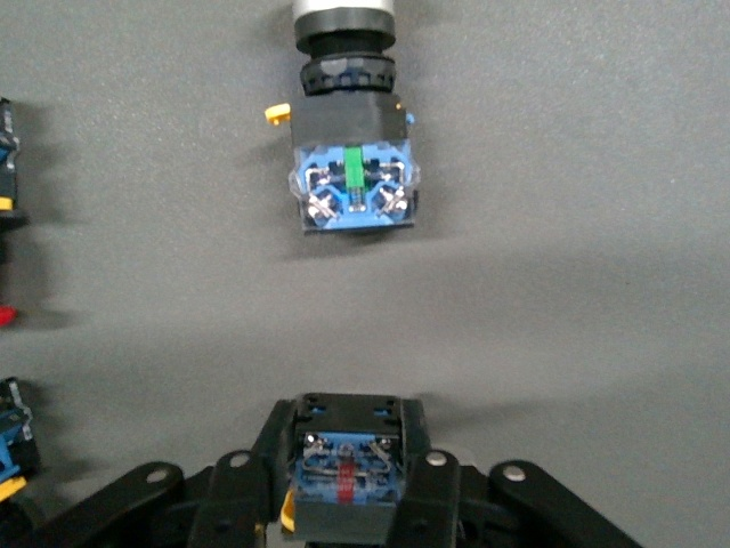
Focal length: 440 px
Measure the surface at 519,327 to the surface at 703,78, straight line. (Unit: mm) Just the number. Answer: 103
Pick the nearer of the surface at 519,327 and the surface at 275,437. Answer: surface at 275,437
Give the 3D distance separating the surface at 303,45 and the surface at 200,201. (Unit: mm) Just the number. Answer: 64
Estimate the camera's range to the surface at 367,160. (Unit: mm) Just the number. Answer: 126
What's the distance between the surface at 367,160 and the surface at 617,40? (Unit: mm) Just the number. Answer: 96
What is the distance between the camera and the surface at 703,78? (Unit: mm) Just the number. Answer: 146
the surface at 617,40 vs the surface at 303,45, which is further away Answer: surface at 617,40
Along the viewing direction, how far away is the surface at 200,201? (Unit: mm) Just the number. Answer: 154
